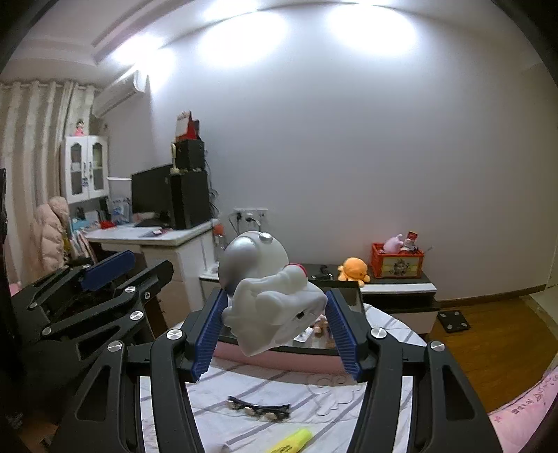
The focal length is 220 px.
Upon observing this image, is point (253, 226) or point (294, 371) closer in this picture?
point (294, 371)

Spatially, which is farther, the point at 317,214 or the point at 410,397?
the point at 317,214

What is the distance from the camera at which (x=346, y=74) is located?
1.09m

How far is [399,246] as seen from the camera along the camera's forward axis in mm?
1184

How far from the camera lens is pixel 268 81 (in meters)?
1.22

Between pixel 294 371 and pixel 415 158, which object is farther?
pixel 415 158

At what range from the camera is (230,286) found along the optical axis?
4.36 inches

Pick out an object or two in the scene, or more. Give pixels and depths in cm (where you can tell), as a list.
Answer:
- orange plush (354, 268): 115.4 cm
- monitor (153, 192): 147.5 cm
- silver helmet (244, 258): 11.2 cm
- red crate (398, 265): 116.1 cm
- yellow highlighter (293, 441)
- striped sheet (314, 383): 27.9 cm

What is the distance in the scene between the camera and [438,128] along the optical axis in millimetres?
1030

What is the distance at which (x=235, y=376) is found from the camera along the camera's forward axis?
0.30 meters

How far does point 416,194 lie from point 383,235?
0.38 metres

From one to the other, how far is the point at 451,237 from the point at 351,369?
1728 millimetres

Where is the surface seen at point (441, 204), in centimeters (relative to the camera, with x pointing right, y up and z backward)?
(118.6, 24.6, -117.3)

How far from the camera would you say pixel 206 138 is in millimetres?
1442

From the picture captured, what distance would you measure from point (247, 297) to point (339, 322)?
1.69 inches

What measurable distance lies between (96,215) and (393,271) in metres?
2.82

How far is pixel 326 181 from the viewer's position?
4.407 ft

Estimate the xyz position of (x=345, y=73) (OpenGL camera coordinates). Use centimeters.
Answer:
(48.1, 112.6, -108.8)
